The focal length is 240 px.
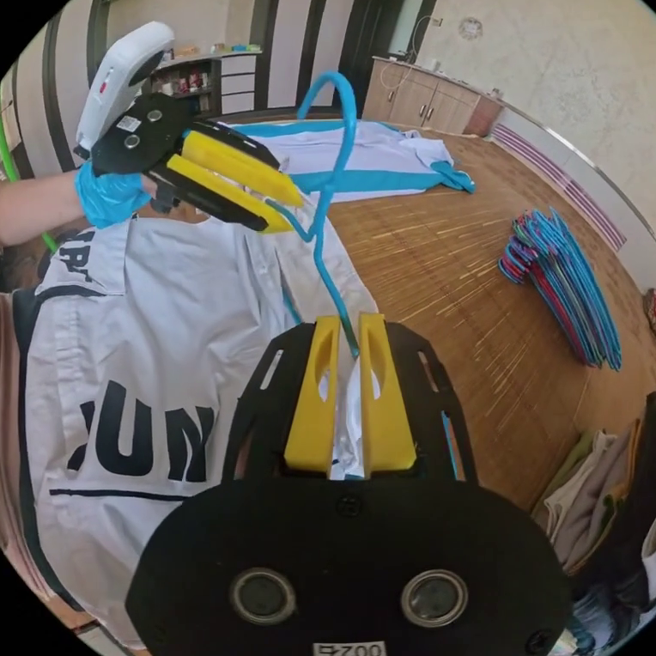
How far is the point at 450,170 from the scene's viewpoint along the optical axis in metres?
0.74

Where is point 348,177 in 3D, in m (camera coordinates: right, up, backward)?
(0.052, 0.440, -0.620)

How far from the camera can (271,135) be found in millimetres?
721

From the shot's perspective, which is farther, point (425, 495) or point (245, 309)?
point (245, 309)

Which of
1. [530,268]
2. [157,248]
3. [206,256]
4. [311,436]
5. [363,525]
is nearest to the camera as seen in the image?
[363,525]

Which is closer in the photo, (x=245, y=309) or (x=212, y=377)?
(x=212, y=377)

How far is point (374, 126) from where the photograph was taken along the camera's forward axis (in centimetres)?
89.7

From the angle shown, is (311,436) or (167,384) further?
(167,384)

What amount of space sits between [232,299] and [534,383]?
0.62 m

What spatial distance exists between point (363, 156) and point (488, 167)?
96.7 centimetres

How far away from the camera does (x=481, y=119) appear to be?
1385 millimetres

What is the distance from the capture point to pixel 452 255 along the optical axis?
20.61 inches

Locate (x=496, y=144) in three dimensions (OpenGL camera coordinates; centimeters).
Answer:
(160.1, 177.6, -153.2)

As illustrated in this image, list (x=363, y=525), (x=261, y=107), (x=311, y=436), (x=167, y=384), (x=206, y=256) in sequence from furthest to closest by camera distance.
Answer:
(x=261, y=107) > (x=206, y=256) > (x=167, y=384) > (x=311, y=436) > (x=363, y=525)

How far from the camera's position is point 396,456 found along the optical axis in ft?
0.20

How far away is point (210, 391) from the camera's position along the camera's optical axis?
0.30 metres

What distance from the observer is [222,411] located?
0.29 m

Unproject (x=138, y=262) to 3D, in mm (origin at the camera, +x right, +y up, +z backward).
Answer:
(-313, 102, -318)

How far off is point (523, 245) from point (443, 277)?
245 millimetres

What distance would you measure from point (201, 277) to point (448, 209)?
2.308 feet

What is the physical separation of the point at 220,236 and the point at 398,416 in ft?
1.65

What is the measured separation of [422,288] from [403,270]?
0.173 feet

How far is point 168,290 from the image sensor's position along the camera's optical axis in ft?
1.12
